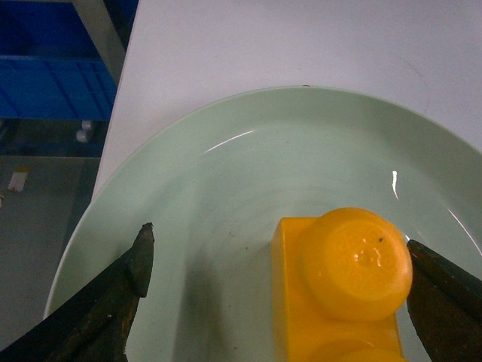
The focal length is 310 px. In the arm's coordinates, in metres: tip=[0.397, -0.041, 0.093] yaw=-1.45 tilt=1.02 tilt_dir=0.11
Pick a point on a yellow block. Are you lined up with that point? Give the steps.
Yellow block: pixel (342, 263)
Spot straight below the gripper: (273, 255)
Gap right in the picture ≈ 0.012 m
Gap up in the picture ≈ -0.011 m
Picture right, in the arm's axes = (cos(yaw), sin(yaw)) = (cos(-1.45), sin(-1.45)) = (0.121, -0.993)
Picture up, in the arm's axes = (-sin(yaw), cos(yaw)) = (0.993, 0.121)
Move = gap right × picture right + gap up × picture up = 0.012 × (0.121, -0.993) + (-0.011) × (0.993, 0.121) = (-0.009, -0.013) m
Goal = tip + move = (0.397, -0.041) + (-0.009, -0.013) = (0.388, -0.054) m
Length of the move = √((-0.009)² + (-0.013)²) = 0.016 m
Lined up (within 0.02 m)? 0.016 < 0.02, so yes
